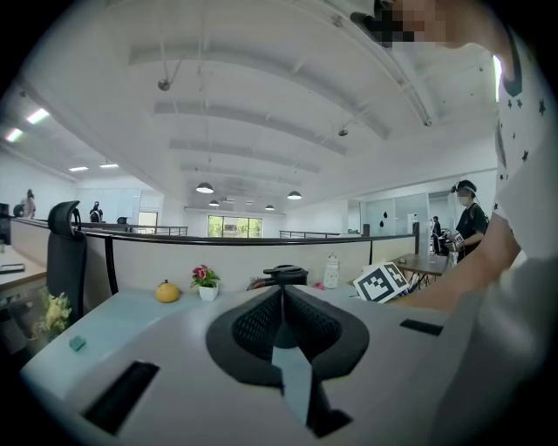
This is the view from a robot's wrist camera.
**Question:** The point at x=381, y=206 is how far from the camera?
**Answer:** 423.8 cm.

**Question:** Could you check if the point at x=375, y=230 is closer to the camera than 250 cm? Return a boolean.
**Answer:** False

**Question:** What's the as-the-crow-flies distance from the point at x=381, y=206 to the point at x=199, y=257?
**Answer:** 566.3 cm.

